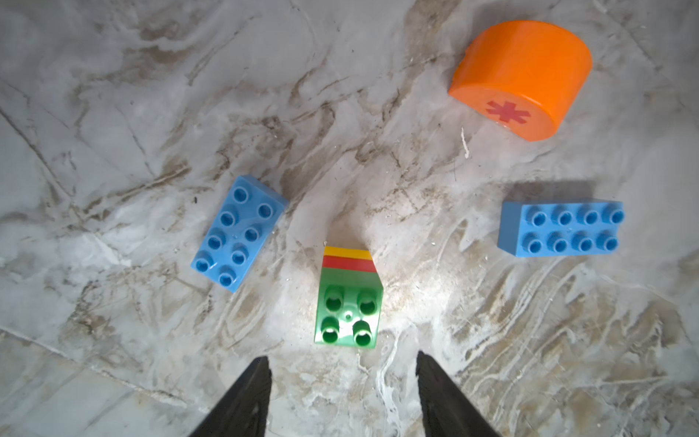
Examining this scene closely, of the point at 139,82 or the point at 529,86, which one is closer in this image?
the point at 529,86

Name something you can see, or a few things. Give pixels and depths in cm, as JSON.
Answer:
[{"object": "red asterisk", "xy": [508, 112], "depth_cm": 14.5}]

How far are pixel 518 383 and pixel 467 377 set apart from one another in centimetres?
4.4

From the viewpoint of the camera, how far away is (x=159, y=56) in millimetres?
147

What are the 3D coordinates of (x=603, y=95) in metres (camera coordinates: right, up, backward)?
(0.160, 0.073, -0.164)

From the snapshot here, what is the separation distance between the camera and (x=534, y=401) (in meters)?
0.21

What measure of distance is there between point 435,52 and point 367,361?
20.5 cm

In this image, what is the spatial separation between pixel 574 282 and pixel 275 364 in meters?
0.23

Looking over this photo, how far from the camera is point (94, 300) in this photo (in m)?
0.17

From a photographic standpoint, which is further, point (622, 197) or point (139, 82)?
point (622, 197)

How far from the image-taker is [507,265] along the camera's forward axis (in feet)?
0.60

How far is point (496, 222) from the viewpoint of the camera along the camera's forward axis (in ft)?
0.58

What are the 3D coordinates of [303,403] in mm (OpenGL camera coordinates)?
(-38, -140, -197)

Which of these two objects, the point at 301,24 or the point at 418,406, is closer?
the point at 301,24

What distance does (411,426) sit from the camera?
0.674 feet

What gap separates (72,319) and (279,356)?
0.501 feet

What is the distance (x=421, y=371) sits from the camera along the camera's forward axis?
0.281 feet

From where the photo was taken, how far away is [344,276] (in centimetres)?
12.9
